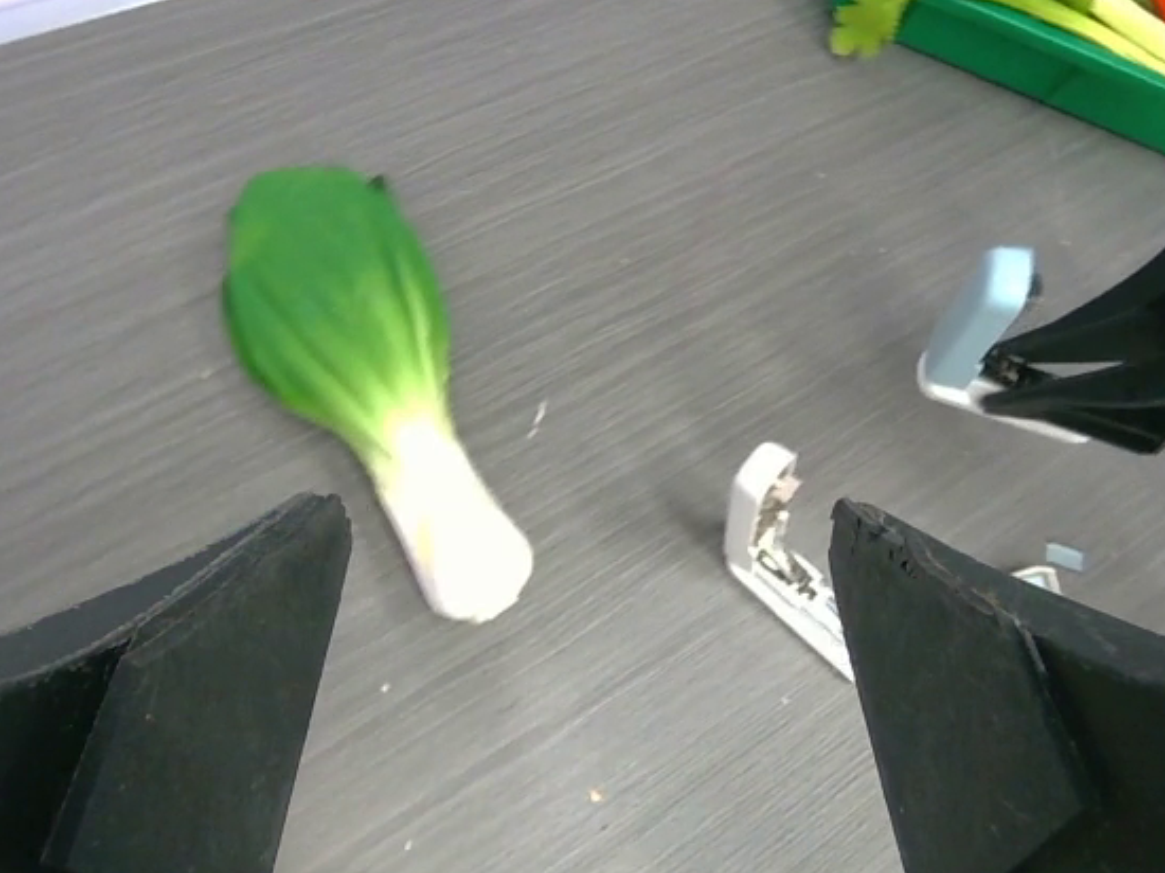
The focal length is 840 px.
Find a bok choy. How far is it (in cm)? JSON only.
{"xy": [333, 301], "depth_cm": 39.0}
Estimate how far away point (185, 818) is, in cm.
9.1
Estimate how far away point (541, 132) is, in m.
0.515
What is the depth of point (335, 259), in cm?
39.4
